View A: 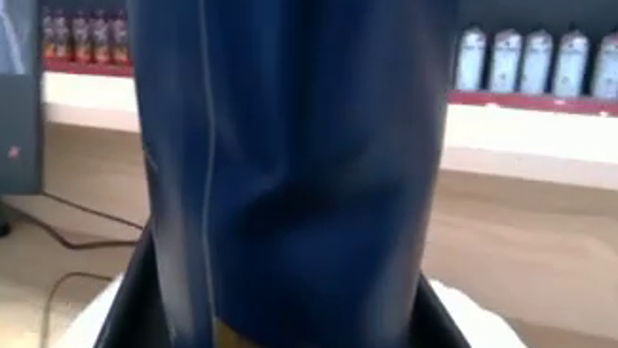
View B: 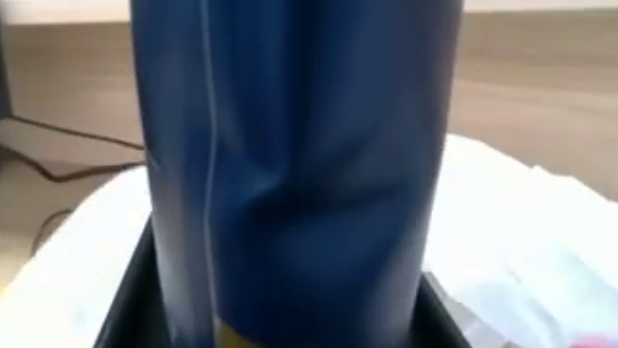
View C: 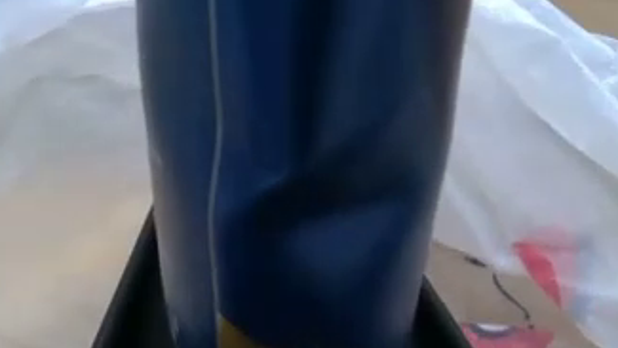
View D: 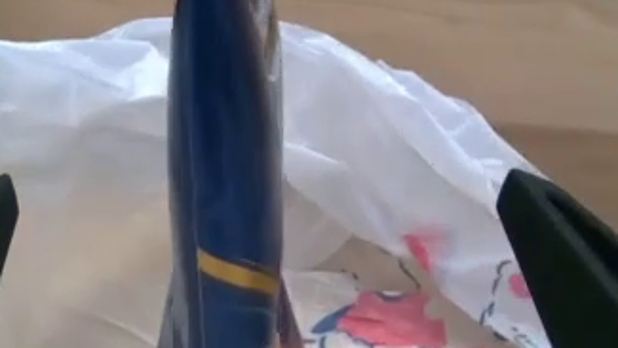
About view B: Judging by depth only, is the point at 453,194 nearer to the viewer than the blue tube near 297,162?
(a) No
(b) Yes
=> (a) No
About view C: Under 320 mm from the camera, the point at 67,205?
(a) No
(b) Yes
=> (b) Yes
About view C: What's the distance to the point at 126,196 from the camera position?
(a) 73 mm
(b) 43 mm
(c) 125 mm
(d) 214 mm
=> (d) 214 mm
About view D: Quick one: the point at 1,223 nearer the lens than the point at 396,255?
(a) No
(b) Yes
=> (b) Yes
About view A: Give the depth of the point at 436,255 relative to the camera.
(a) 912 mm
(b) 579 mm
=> (b) 579 mm
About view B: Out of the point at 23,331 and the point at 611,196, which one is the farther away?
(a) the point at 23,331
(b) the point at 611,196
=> (b) the point at 611,196
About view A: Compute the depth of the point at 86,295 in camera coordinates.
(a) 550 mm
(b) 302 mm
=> (a) 550 mm
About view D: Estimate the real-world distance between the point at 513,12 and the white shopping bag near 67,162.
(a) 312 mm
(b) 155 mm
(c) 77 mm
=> (a) 312 mm
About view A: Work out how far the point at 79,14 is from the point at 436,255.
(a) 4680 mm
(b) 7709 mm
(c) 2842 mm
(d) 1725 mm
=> (d) 1725 mm
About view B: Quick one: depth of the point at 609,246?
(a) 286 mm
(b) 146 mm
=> (a) 286 mm
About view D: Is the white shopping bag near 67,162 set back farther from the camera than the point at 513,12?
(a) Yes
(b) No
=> (b) No
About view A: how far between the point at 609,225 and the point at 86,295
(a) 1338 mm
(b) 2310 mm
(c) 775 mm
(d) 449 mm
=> (d) 449 mm
